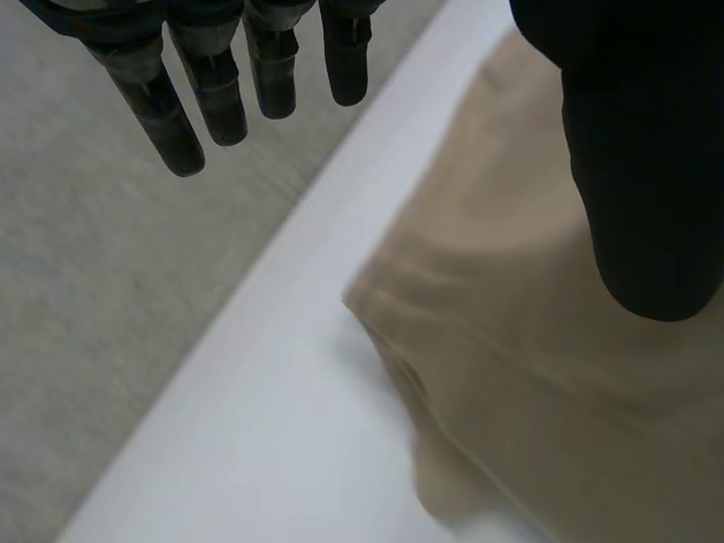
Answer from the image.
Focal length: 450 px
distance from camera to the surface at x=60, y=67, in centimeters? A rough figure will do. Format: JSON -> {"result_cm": 48}
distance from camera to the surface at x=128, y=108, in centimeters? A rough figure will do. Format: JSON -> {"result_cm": 51}
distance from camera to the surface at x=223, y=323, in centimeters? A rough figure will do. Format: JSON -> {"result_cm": 56}
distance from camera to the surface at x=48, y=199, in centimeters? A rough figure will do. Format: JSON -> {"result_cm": 49}
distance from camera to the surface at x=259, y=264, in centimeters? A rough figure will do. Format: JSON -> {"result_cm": 59}
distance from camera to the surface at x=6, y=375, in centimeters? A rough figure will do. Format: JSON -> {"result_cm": 49}
